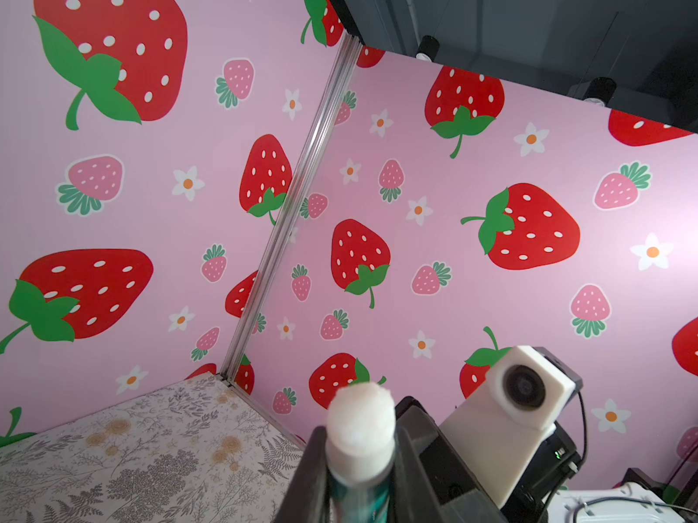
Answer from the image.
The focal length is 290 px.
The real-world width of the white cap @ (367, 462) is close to 0.6 inches.
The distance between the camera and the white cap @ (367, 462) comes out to 2.6 inches.
